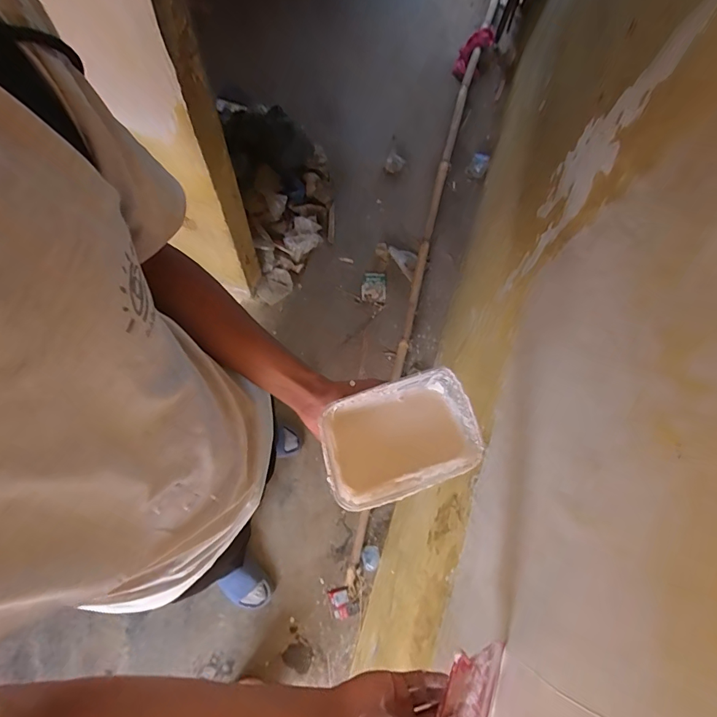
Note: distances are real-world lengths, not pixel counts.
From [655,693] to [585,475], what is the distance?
0.662 feet

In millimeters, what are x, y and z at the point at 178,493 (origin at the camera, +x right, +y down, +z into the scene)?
(-165, 124, 397)

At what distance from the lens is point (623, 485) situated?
1.313ft

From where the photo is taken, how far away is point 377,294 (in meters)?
1.63

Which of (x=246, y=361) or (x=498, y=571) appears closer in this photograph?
(x=246, y=361)

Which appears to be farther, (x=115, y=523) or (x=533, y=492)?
(x=533, y=492)

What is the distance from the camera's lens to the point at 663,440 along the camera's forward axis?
1.195 feet

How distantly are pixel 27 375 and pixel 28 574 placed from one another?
11.6 cm

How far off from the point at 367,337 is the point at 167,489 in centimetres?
127.2

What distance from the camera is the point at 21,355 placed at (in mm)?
206

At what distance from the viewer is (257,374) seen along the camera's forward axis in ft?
1.66

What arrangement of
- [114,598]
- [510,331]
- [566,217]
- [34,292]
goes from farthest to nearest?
[510,331]
[566,217]
[114,598]
[34,292]

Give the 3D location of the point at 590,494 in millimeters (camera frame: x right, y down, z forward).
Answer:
(239, 140, 446)

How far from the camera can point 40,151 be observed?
0.705 feet

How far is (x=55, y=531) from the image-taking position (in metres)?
0.25

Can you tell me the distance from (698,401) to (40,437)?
1.488 ft

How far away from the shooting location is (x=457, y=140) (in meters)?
1.79

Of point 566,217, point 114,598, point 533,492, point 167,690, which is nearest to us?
point 167,690

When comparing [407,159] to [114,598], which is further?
[407,159]

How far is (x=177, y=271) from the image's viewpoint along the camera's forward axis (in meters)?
0.47

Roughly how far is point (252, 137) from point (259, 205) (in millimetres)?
224

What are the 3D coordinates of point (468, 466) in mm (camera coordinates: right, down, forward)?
(119, 117, 471)

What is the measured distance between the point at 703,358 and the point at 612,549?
0.18m
